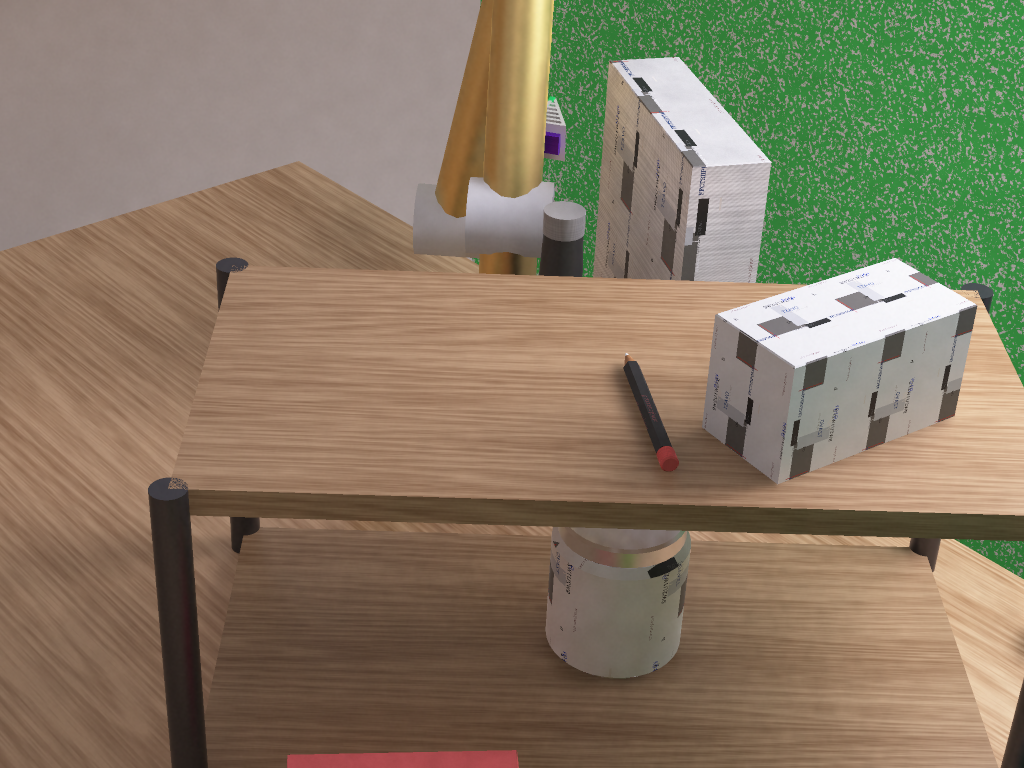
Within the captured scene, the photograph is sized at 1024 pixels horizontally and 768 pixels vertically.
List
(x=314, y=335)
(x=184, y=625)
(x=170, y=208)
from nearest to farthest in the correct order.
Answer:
(x=184, y=625)
(x=314, y=335)
(x=170, y=208)

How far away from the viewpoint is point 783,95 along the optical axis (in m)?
1.632

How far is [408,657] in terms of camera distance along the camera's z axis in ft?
3.736

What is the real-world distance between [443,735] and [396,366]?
234mm

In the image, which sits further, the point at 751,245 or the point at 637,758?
the point at 751,245

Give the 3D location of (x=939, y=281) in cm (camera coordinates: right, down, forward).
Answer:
(38.6, -9.2, 156.4)

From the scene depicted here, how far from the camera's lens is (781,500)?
36.92 inches

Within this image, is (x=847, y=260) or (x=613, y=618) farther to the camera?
(x=847, y=260)

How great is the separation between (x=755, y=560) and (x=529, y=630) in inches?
7.24

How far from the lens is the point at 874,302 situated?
0.974m

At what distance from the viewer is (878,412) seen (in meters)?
0.971

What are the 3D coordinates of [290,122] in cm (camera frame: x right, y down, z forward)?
(-50.7, -59.8, 396.6)

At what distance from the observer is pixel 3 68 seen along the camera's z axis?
4.170 meters

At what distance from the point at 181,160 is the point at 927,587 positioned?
2.809 meters

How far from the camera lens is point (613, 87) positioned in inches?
52.36

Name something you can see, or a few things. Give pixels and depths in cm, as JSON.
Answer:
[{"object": "pencil", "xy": [650, 415], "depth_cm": 98.7}]

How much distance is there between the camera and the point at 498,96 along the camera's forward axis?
1.283 m

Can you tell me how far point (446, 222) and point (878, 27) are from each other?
43.5cm
